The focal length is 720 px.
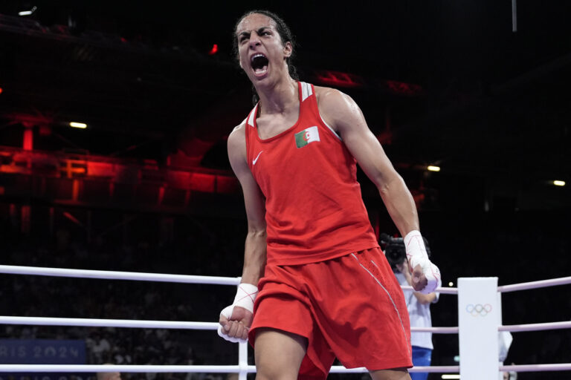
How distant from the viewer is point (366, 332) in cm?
172

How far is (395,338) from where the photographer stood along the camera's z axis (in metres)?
1.73

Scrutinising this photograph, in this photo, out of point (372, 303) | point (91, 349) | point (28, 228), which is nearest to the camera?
point (372, 303)

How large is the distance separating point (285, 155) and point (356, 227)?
0.26 metres

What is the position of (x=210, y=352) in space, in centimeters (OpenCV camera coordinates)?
(-125, 269, 1184)

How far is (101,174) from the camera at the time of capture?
38.2 feet

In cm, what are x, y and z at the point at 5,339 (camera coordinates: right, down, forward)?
(-324, 173, 827)

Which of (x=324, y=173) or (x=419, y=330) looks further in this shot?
(x=419, y=330)

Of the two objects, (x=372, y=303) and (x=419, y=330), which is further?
(x=419, y=330)

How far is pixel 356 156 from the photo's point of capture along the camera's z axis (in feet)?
5.97

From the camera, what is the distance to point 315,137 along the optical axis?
1.83m

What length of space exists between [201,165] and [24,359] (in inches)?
209

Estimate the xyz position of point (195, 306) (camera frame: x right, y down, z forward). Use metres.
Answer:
(-1.59, 2.07, 12.62)

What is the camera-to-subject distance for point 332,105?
6.06 ft

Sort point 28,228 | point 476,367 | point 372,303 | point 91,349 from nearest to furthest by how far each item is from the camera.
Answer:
point 372,303, point 476,367, point 91,349, point 28,228

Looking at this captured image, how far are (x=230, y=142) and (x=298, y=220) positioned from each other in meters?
0.35

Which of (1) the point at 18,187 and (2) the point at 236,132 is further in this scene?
(1) the point at 18,187

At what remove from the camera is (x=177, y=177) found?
12156 millimetres

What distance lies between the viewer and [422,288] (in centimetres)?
164

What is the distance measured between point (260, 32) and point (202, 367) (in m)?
1.41

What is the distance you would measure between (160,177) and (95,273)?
31.2 feet

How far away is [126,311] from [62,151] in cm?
273

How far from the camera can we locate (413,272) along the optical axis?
1.66 meters
